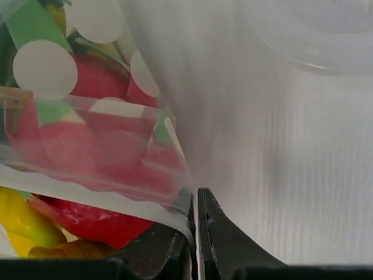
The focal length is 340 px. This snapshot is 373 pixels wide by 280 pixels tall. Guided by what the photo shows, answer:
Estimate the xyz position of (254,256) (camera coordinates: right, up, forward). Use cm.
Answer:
(1.6, -2.7, 7.7)

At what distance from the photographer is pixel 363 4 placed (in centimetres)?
19.9

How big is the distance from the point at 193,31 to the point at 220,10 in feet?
0.080

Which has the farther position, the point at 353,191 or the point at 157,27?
the point at 157,27

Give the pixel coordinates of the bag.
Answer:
(56,101)

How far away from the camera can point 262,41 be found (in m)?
0.226

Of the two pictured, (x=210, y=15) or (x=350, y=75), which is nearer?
(x=350, y=75)

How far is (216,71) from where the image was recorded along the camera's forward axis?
24.1 centimetres

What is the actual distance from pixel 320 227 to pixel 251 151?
0.067m

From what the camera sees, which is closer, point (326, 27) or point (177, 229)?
point (177, 229)

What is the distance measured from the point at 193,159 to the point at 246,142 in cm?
4.1

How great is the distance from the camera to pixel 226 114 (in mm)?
239

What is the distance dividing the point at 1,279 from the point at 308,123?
207 mm

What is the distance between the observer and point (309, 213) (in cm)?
21.6

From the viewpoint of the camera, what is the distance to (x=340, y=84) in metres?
0.206

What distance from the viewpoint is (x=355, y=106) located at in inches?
8.00

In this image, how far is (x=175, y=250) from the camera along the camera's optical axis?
0.082 meters

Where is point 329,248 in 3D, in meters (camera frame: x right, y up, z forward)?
(0.091, -0.070, 0.212)
